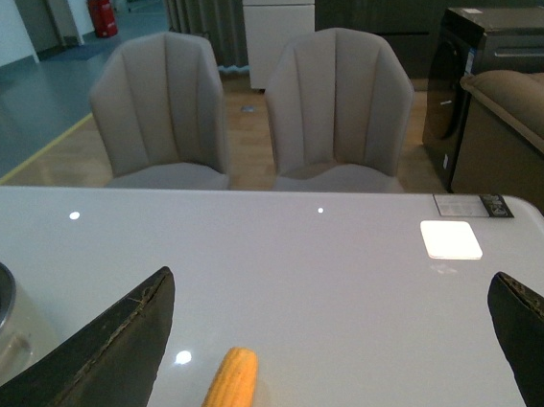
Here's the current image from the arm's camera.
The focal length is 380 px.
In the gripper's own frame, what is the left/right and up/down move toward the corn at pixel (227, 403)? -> 7.7 cm to the left; 28.3 cm down
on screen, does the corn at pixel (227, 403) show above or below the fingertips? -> below
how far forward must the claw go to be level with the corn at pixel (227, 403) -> ~14.0 cm
